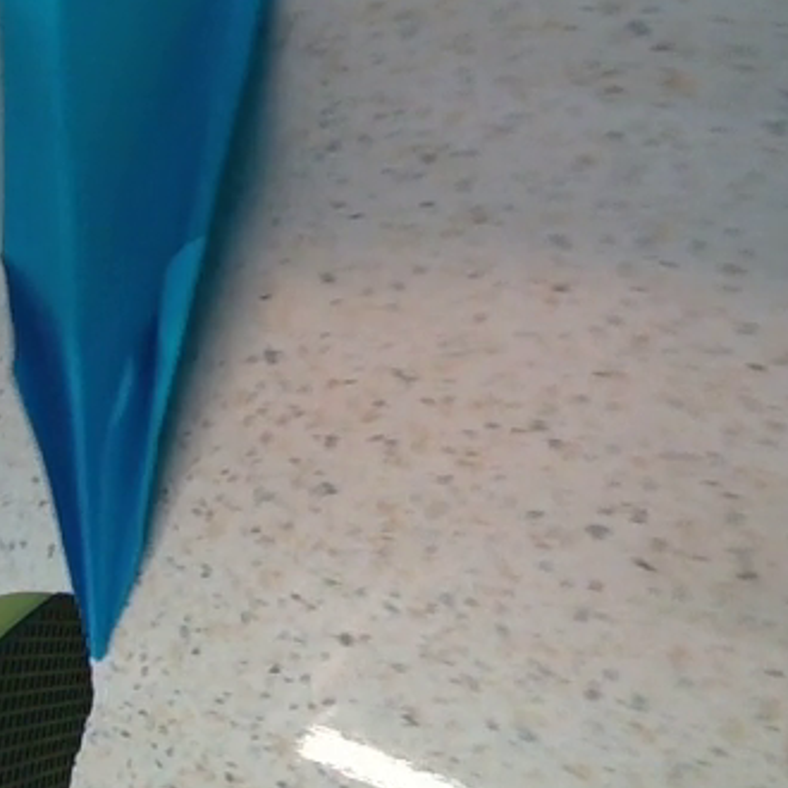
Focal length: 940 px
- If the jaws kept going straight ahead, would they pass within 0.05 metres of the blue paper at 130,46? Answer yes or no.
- no
